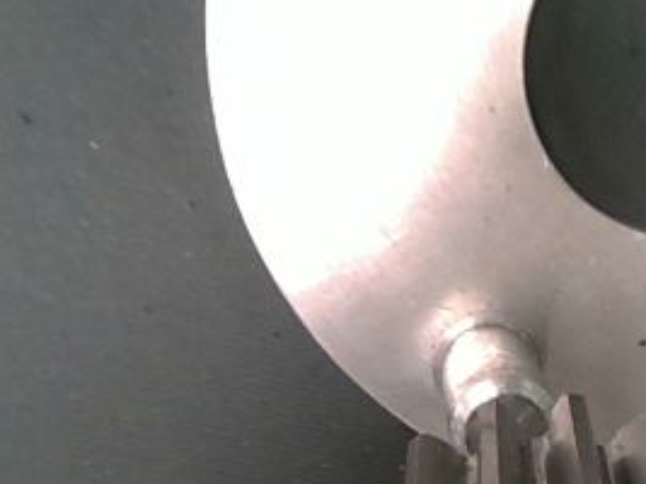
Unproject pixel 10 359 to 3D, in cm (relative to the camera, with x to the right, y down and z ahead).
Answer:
(-4.9, 1.9, 15.7)

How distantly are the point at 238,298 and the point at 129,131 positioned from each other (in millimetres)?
29

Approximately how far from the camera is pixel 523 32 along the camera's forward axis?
134mm

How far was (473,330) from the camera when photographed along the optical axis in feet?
0.46

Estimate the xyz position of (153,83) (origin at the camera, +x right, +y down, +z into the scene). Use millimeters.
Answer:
(-24, -23, 146)

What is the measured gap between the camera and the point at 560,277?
0.14 m

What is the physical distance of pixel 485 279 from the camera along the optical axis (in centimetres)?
14.1

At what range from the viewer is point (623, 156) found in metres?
0.14

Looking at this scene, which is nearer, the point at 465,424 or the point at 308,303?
the point at 465,424

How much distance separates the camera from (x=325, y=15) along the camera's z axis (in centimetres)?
13.6

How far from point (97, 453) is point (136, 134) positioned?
0.174ft

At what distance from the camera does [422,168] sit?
13.9 cm

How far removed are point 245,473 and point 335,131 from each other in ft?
0.20

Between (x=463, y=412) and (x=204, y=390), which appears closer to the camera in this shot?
(x=463, y=412)

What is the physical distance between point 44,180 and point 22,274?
0.01 metres

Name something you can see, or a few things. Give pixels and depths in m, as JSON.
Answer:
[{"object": "round plate", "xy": [388, 158], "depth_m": 0.139}, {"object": "bare pin", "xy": [482, 364], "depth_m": 0.128}]

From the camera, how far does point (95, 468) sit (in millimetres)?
160

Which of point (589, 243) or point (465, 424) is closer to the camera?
point (465, 424)
